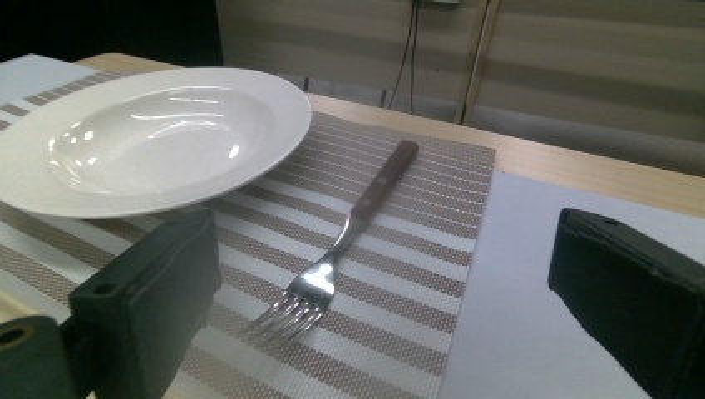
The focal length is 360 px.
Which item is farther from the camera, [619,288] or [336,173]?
[336,173]

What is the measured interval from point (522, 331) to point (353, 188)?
5.41 inches

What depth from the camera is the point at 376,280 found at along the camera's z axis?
0.637ft

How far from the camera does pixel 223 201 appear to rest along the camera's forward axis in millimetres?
242

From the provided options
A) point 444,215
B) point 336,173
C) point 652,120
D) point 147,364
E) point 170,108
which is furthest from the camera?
point 652,120

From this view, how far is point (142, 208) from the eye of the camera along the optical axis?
184mm

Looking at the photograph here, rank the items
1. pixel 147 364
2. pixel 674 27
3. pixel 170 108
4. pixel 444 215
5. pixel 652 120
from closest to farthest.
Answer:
1. pixel 147 364
2. pixel 444 215
3. pixel 170 108
4. pixel 674 27
5. pixel 652 120

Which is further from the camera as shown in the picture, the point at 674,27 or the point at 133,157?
the point at 674,27

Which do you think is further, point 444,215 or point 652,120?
point 652,120

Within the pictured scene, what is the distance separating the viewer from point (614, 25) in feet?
3.455

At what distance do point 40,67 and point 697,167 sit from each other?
1.670 metres

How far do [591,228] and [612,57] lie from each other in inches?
52.61

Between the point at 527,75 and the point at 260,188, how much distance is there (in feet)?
4.064

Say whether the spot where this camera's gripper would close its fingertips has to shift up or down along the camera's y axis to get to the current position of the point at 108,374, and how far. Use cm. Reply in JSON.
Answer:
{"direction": "down", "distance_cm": 2.0}

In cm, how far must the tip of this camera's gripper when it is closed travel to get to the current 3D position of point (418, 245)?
10.8

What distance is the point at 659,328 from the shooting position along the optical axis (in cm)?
6.4

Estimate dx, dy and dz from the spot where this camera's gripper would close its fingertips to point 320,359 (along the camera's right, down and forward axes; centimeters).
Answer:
(-2.3, 6.2, 4.7)

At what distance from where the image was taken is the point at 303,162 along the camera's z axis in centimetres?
28.2

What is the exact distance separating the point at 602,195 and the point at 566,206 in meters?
0.036

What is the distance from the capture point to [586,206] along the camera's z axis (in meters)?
0.244

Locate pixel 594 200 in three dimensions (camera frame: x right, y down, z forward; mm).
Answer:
(169, 0, 249)

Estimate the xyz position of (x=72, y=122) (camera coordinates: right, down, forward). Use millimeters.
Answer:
(-213, -60, 274)

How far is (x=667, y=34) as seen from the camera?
1017 mm

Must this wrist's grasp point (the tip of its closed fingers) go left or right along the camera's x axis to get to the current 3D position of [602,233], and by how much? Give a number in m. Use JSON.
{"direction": "right", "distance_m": 0.044}

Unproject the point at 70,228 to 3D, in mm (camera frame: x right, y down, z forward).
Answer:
(-172, 17, 220)

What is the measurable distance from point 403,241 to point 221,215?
11.6 cm

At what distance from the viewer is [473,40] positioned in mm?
1217
